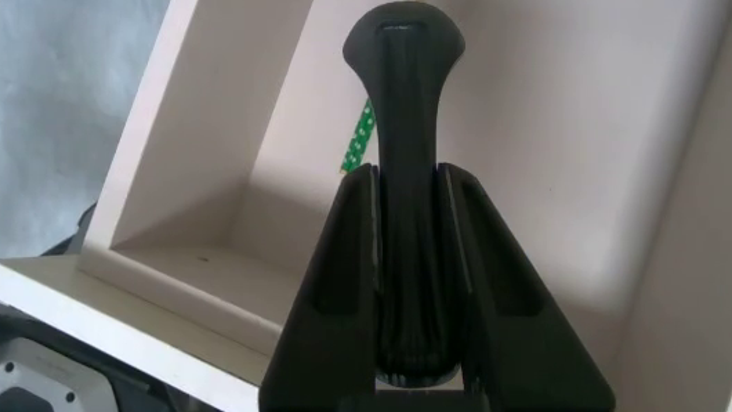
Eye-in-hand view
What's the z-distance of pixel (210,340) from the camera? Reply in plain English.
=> The picture puts pixel (210,340) at a depth of 23.8 cm.
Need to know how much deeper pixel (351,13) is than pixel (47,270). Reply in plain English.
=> Relative to pixel (47,270), pixel (351,13) is further back by 14.0 cm.
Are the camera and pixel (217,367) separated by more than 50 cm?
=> No
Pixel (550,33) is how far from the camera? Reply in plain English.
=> Pixel (550,33) has a depth from the camera of 35.5 cm.
